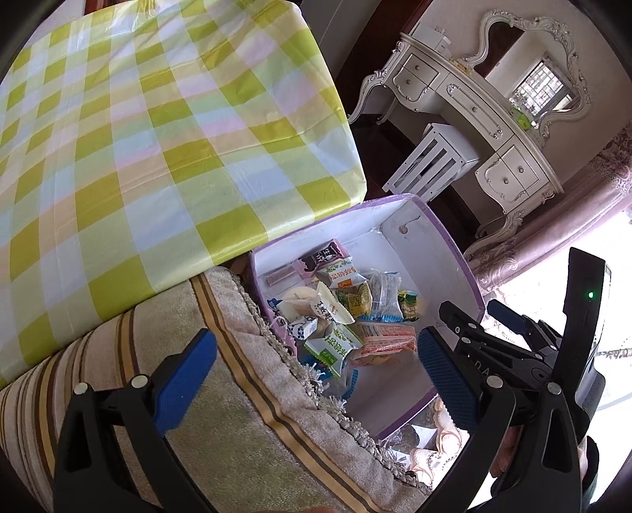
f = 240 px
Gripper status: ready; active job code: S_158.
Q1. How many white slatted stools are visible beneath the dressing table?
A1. There is one white slatted stool.

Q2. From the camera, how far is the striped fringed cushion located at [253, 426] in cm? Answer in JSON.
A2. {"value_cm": 10.3}

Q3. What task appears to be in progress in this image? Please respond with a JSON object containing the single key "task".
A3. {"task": "handling small packaged items in an open bin"}

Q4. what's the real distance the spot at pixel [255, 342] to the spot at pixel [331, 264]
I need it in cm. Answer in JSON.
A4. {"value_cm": 21.8}

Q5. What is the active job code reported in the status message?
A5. Job code S_158

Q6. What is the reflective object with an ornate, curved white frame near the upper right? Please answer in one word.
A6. Mirror

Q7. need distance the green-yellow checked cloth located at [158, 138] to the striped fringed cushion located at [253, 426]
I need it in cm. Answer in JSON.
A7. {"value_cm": 29.8}

